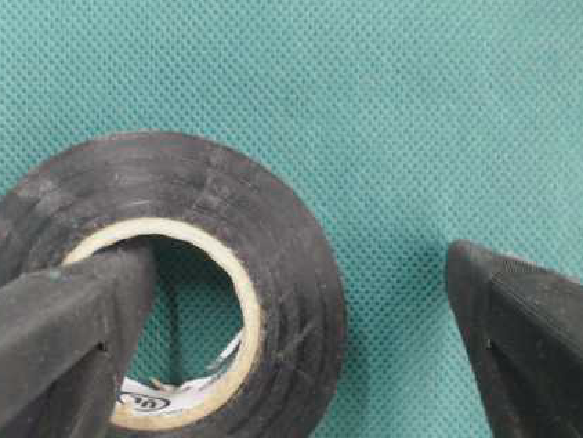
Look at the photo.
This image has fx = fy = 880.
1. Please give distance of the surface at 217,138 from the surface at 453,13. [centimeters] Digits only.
4.5
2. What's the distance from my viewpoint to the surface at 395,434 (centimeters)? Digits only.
15.8
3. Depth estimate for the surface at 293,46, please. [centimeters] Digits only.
14.8
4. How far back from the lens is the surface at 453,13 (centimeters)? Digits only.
14.7
